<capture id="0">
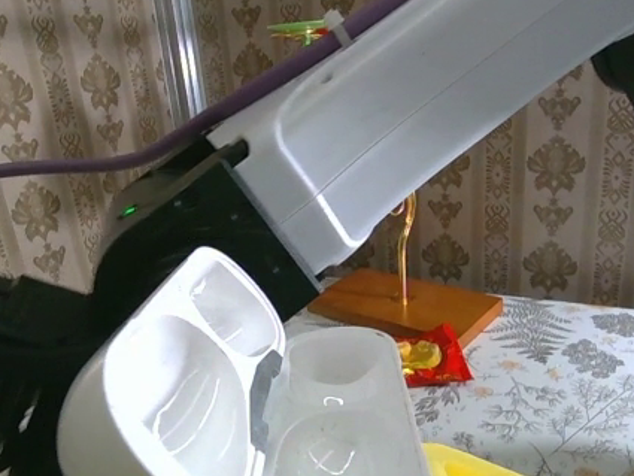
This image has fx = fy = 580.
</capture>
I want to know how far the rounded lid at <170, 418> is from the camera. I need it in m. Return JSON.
{"result_m": 0.061}
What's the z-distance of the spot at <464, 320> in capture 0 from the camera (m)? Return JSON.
{"result_m": 0.649}
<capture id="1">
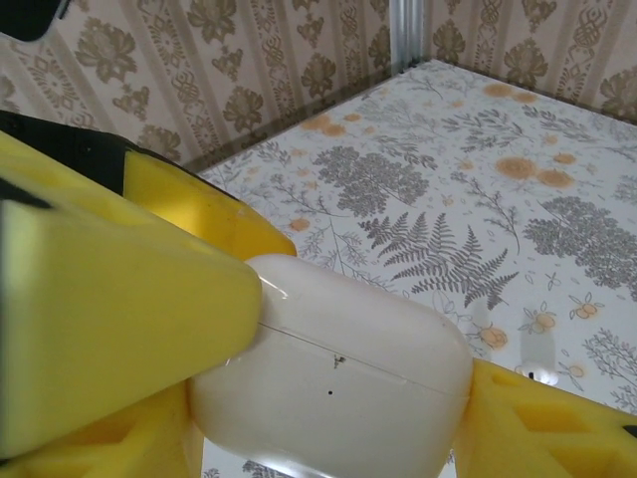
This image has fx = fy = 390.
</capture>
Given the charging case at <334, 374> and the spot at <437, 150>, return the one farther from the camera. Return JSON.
{"result": "spot at <437, 150>"}
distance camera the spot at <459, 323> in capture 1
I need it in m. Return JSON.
{"result_m": 0.318}
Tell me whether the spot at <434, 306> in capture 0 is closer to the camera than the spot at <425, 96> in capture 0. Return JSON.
{"result": false}
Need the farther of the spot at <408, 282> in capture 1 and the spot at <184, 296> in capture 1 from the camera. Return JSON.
{"result": "spot at <408, 282> in capture 1"}
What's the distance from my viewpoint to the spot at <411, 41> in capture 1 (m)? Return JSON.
{"result_m": 0.687}
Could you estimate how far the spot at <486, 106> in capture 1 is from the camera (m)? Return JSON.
{"result_m": 0.534}
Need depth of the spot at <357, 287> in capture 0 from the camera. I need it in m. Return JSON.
{"result_m": 0.758}
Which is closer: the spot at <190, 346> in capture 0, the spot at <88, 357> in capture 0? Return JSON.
{"result": "spot at <190, 346> in capture 0"}
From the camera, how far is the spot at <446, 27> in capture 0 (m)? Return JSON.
{"result_m": 0.197}
